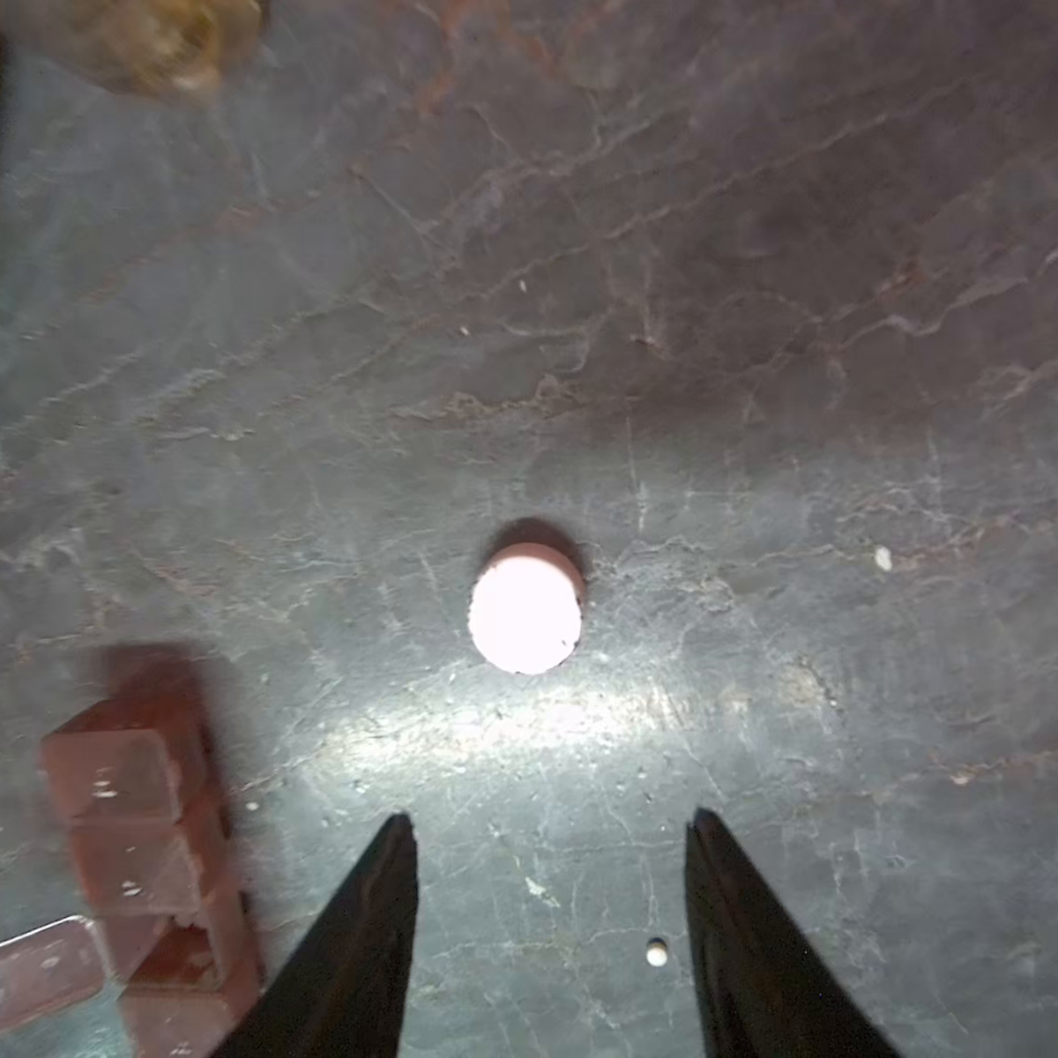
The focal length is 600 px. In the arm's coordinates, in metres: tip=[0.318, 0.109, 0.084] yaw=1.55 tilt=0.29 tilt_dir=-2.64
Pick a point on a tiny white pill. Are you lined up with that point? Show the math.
Tiny white pill: pixel (656, 955)
Where the gripper would land: (577, 641)
Error right in the picture ≈ 0.026 m
Error up in the picture ≈ -0.097 m
Picture right, in the arm's axes = (cos(yaw), sin(yaw)) = (cos(1.55), sin(1.55)) = (0.021, 1.000)
Picture up, in the arm's axes = (-sin(yaw), cos(yaw)) = (-1.000, 0.021)
Move = error right · picture right + error up · picture up = 0.026 · (0.021, 1.000) + (-0.097) · (-1.000, 0.021) = (0.098, 0.024) m
Goal = tip + move = (0.318, 0.109) + (0.098, 0.024) = (0.416, 0.133) m
Distance to move = √(0.098² + 0.024²) = 0.101 m
Lined up (within 0.02 m)? 0.101 ≥ 0.02, so no
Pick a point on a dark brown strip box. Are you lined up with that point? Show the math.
Dark brown strip box: pixel (137, 824)
Where the gripper would land: (577, 641)
Error right in the picture ≈ -0.125 m
Error up in the picture ≈ -0.050 m
Picture right, in the arm's axes = (cos(yaw), sin(yaw)) = (cos(1.55), sin(1.55)) = (0.021, 1.000)
Picture up, in the arm's axes = (-sin(yaw), cos(yaw)) = (-1.000, 0.021)
Move = error right · picture right + error up · picture up = -0.125 · (0.021, 1.000) + (-0.050) · (-1.000, 0.021) = (0.047, -0.126) m
Goal = tip + move = (0.318, 0.109) + (0.047, -0.126) = (0.365, -0.017) m
Distance to move = √(0.047² + (-0.126)²) = 0.134 m
Lined up (within 0.02 m)? 0.134 ≥ 0.02, so no
